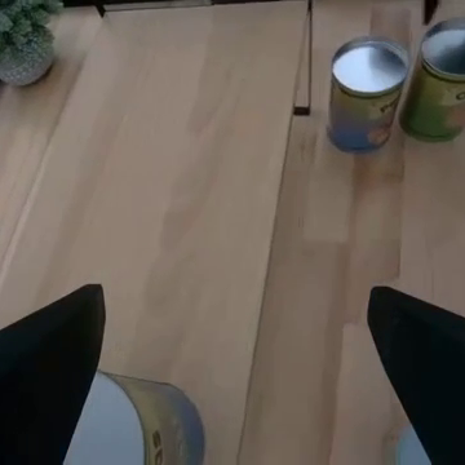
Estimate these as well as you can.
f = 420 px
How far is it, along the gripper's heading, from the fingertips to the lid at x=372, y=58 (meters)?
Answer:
Around 0.318 meters to go.
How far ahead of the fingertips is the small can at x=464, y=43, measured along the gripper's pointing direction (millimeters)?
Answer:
304 millimeters.
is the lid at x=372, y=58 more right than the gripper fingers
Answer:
Yes.
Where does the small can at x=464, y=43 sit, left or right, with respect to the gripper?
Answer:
Easy: right.
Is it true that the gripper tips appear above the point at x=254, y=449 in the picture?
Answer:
Yes.
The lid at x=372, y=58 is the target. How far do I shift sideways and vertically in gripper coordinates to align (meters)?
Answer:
It's 0.141 meters right and 0.079 meters up in the gripper's frame.
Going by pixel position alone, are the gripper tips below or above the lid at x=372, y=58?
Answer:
The gripper tips appear below the lid at x=372, y=58 in the shot.
